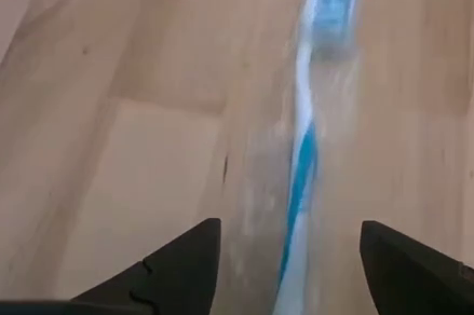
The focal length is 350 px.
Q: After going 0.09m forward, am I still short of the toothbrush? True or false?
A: false
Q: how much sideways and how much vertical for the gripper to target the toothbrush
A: 0.02m to the right / 0.07m up
